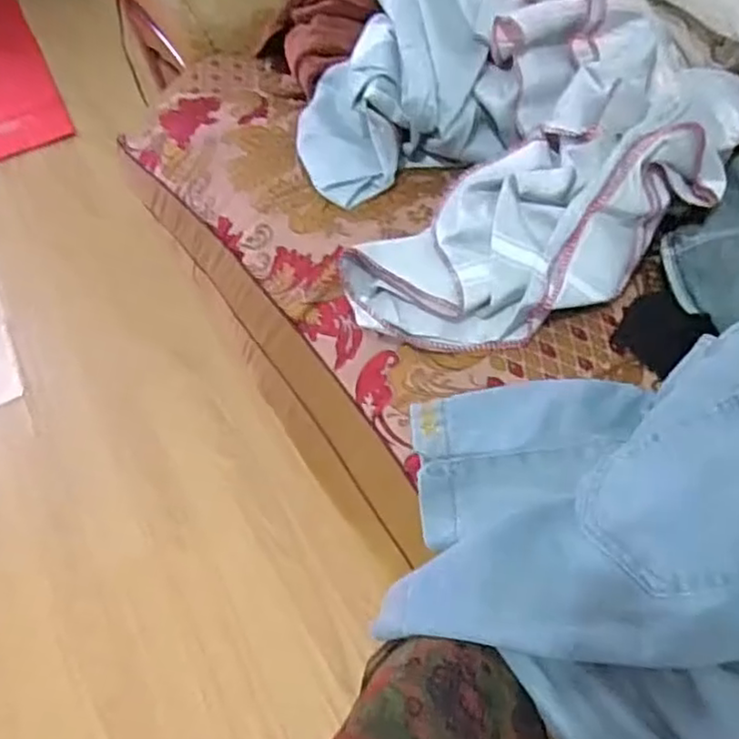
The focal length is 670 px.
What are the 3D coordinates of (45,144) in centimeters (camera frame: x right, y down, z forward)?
(-79.9, -55.4, 168.0)

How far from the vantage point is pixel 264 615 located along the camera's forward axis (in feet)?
2.82

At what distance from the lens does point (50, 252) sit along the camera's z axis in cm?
141.6

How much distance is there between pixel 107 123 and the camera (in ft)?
5.56

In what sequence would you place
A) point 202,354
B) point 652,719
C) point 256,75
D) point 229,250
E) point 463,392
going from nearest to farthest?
point 652,719 → point 463,392 → point 229,250 → point 256,75 → point 202,354

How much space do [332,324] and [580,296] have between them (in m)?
0.22

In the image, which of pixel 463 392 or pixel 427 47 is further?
pixel 427 47

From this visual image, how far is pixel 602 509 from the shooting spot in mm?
404

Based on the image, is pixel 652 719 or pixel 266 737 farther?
pixel 266 737

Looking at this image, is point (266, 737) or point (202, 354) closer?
point (266, 737)

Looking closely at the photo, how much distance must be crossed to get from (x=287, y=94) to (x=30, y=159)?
42.47 inches

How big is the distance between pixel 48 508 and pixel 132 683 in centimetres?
32.6

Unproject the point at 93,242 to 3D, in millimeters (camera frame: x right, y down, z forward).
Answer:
(-589, -270, 1448)

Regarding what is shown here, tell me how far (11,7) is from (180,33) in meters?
1.68

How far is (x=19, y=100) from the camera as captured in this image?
71.68 inches

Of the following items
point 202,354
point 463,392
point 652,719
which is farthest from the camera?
point 202,354

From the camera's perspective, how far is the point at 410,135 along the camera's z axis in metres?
0.68

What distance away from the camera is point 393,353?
22.56 inches

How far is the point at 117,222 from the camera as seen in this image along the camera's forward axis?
149.4cm

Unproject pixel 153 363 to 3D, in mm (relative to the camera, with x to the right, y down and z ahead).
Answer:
(-371, -9, 1158)

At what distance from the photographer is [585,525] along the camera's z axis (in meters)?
0.40

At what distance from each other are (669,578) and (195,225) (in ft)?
2.04

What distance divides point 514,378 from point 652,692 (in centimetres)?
24.0
